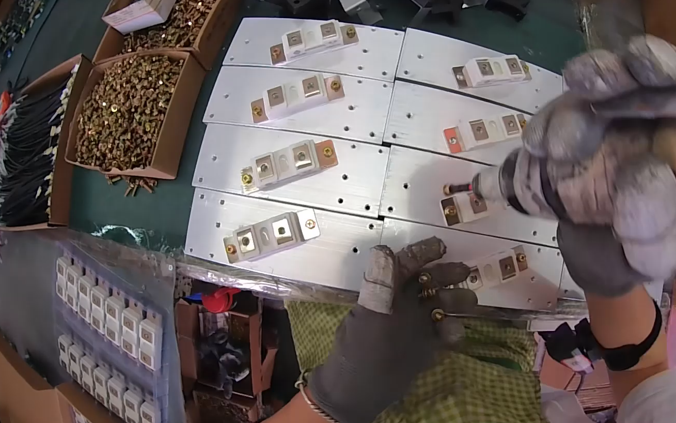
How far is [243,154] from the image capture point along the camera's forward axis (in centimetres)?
30.1

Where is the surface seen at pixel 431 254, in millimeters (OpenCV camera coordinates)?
(72, 33, 236)

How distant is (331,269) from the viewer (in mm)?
280

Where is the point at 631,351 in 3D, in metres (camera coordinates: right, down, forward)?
(0.236, 0.119, 0.158)

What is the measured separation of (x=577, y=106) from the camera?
0.082m

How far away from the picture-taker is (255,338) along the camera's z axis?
28.96 inches

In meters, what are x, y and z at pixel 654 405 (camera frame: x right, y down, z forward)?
(0.240, 0.159, 0.118)

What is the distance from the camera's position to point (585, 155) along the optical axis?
0.264 ft

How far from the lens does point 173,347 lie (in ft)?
1.087

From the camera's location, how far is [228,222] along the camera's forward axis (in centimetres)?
29.3

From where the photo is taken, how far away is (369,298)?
0.190 m

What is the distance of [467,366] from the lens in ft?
0.867
